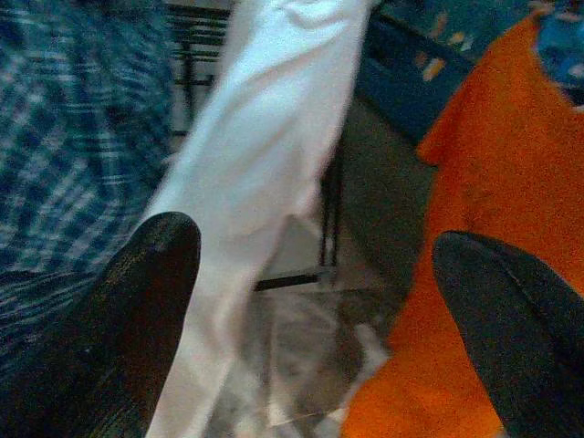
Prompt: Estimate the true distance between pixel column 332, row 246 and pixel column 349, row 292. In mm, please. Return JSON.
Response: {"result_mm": 144}

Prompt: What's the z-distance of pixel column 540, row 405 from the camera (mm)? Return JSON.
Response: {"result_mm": 62}

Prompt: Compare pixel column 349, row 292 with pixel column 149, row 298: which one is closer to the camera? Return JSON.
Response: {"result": "pixel column 149, row 298"}

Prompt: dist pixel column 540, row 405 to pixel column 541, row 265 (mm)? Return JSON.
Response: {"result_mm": 26}

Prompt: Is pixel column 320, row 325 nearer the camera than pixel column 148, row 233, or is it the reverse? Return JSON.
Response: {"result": "pixel column 148, row 233"}

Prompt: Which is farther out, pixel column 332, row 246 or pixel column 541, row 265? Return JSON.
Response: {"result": "pixel column 332, row 246"}

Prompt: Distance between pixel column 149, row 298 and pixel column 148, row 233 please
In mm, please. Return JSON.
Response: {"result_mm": 16}

